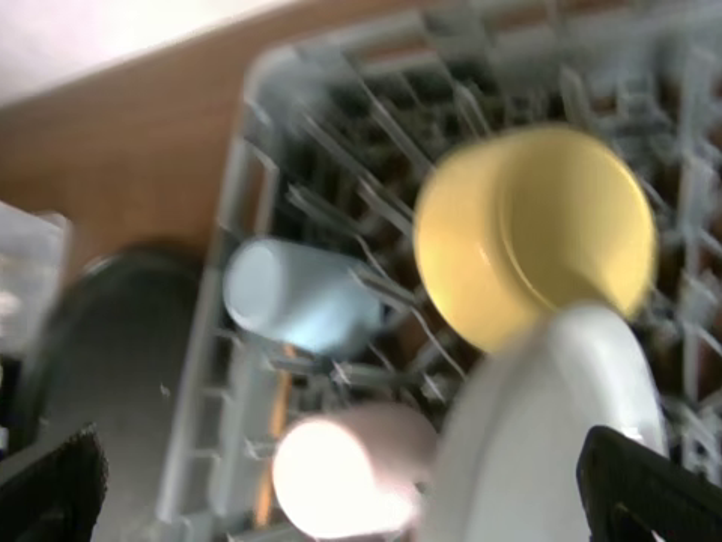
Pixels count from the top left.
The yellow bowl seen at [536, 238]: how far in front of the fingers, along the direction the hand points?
It's 12.7 centimeters.
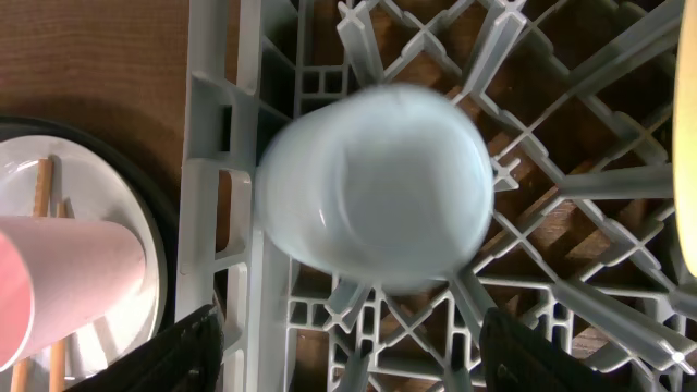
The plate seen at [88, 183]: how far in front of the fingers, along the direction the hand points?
It's 15.4 centimeters.
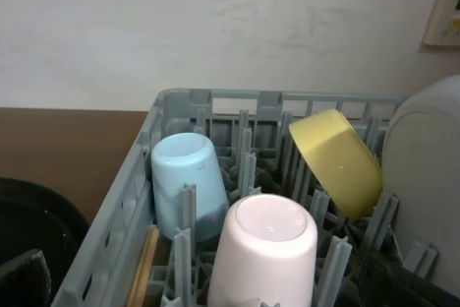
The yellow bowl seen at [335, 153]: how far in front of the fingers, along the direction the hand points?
It's 18.1 centimeters.
